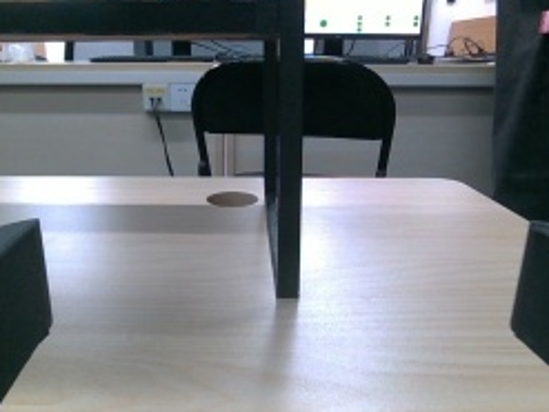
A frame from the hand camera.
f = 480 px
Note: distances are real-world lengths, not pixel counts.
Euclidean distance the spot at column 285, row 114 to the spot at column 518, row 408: 0.159 m
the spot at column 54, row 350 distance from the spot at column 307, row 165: 1.268 m
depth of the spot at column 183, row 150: 1.472 m
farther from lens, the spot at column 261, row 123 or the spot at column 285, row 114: the spot at column 261, row 123
